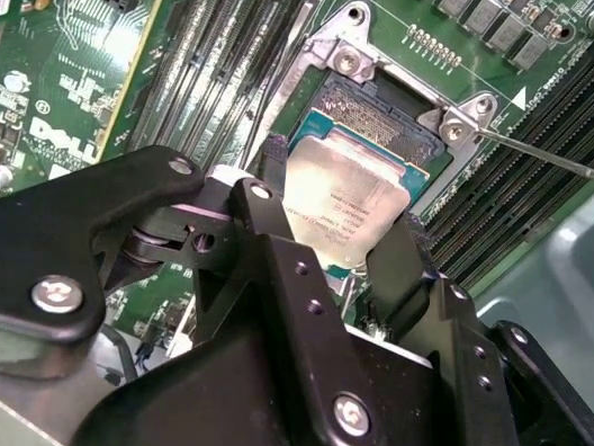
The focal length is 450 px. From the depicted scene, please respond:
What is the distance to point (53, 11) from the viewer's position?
15.0 cm

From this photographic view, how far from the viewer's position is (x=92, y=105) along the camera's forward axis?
0.168 metres

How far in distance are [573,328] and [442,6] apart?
0.122 m

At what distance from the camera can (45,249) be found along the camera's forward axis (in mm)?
66

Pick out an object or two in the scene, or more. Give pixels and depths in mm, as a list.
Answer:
- thin lever rod [575, 167]: 116 mm
- cpu [358, 194]: 144 mm
- motherboard socket [377, 110]: 158 mm

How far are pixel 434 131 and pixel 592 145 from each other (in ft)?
0.193

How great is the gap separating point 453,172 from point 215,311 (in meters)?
0.116

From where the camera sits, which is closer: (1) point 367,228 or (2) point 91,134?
(1) point 367,228

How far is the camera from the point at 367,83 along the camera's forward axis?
0.503ft

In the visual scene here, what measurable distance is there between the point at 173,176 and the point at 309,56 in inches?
3.01

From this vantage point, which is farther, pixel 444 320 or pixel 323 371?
pixel 444 320

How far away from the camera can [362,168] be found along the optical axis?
0.456 feet

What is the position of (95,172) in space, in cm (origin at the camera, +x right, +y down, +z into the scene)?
(-4.0, -1.0, 8.8)

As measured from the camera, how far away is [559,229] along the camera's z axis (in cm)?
18.5

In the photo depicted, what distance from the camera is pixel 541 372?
0.101 meters

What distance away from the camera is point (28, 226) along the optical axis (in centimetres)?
6.9

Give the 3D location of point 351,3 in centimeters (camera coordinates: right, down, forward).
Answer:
(1.7, -7.0, 14.2)

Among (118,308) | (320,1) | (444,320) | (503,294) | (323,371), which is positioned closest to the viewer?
(323,371)
